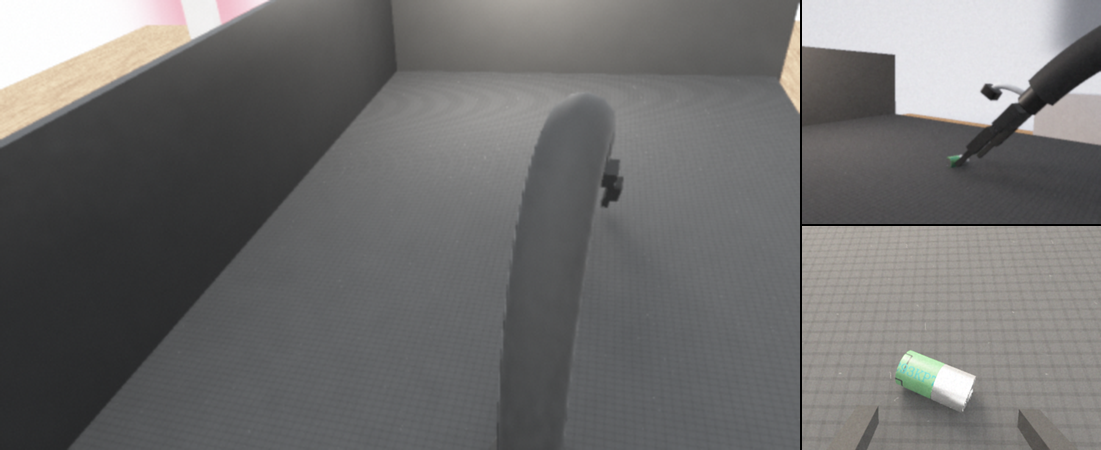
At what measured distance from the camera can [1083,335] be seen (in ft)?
0.695

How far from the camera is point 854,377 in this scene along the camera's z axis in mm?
185

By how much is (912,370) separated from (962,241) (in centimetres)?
17.7

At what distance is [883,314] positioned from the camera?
0.721 feet

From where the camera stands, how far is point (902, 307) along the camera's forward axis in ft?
0.737

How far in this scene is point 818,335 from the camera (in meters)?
0.206

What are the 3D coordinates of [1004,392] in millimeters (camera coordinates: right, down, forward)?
(38, 39, 183)

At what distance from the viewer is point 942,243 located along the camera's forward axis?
0.277 meters

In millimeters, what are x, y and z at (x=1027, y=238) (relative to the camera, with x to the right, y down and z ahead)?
(82, -109, 283)

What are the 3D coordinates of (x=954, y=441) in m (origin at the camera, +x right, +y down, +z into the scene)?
(0.002, 0.068, 0.162)

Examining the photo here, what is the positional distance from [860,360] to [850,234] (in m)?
0.175

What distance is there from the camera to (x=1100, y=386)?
0.187 metres

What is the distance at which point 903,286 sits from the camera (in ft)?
0.786

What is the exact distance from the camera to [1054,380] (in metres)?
0.189
